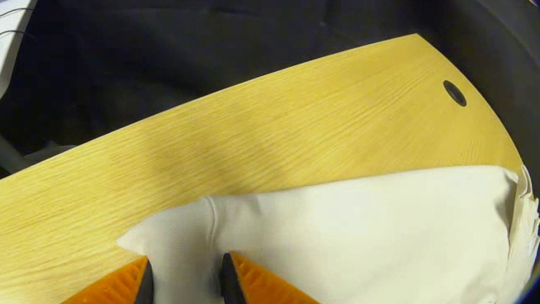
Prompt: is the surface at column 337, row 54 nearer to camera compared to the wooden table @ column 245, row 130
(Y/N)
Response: N

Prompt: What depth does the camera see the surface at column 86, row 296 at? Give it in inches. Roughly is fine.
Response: 3

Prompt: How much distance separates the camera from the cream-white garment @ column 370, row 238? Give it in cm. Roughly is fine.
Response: 18

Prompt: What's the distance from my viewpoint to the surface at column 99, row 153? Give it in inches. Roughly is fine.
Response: 6

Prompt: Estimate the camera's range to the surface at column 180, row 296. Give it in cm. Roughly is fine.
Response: 12

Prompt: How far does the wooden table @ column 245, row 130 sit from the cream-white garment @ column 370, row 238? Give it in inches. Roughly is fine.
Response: 5

